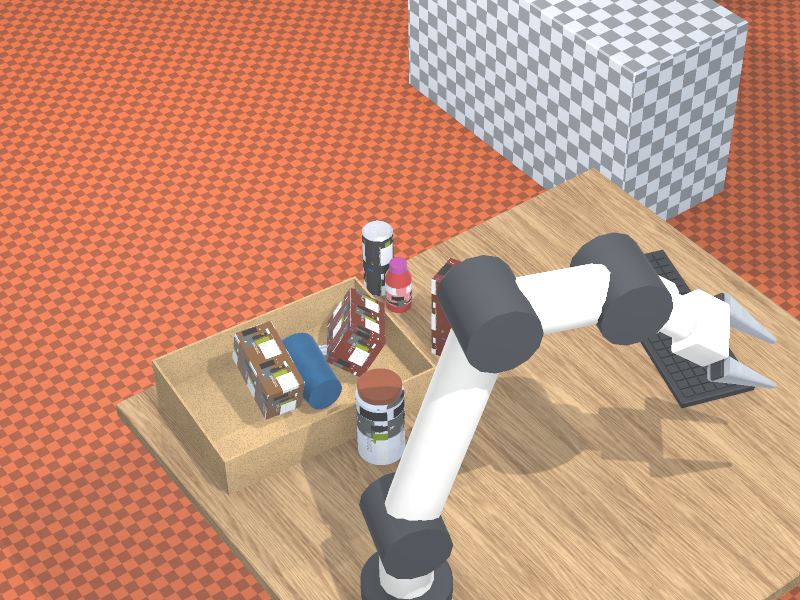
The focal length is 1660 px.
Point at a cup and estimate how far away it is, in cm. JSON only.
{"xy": [313, 371], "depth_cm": 264.6}
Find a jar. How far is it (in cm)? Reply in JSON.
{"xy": [380, 416], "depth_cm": 251.9}
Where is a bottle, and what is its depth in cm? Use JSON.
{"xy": [398, 286], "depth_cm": 281.6}
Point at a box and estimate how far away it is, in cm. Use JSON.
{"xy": [356, 332], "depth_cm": 264.9}
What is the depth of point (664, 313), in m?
2.161
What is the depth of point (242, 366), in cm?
264.1
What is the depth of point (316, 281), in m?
3.896
